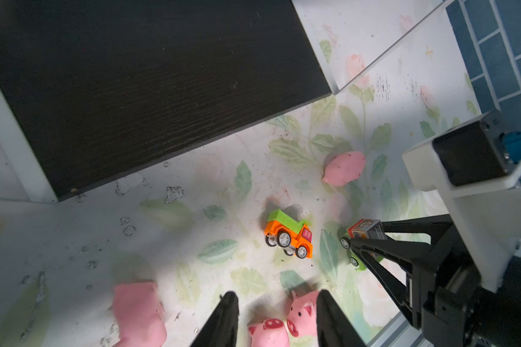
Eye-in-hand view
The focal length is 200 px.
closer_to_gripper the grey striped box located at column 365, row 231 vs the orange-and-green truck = orange-and-green truck
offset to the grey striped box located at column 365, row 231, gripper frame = right: 9.3 cm, then down: 5.3 cm, then forward: 10.4 cm
